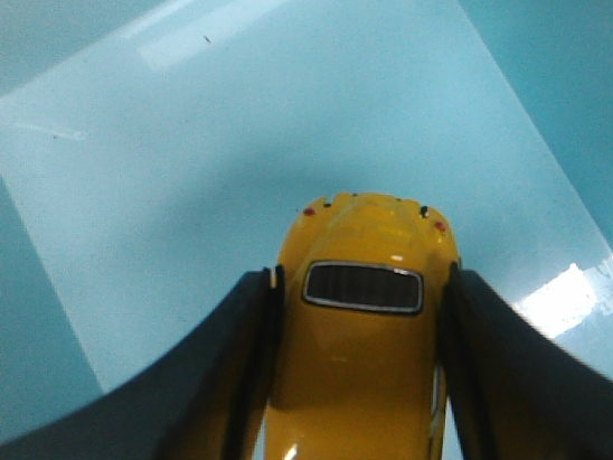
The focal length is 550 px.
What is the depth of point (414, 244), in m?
0.122
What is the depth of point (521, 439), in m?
0.073
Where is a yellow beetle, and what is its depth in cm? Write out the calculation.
Position in the image: (356, 406)
Edge pixels: (284, 331), (436, 343)
Apparent size = sqrt((436 - 284)^2 + (343 - 331)^2) = 152 px
Actual size ≈ 3.2 cm
Distance = focal length * actual size / apparent size = 550 * 3.2 / 152 = 11.6 cm
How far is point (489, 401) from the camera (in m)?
0.087
